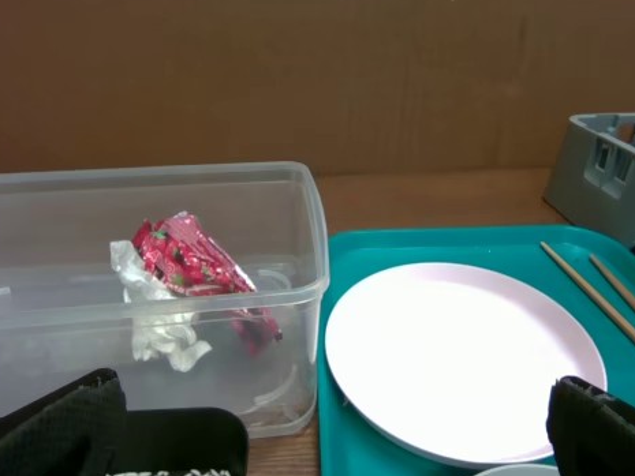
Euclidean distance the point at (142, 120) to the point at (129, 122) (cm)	1.7
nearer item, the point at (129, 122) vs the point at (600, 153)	point at (600, 153)
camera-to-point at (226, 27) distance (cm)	52.3
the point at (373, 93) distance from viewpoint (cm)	56.9
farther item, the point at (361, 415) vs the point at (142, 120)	point at (142, 120)
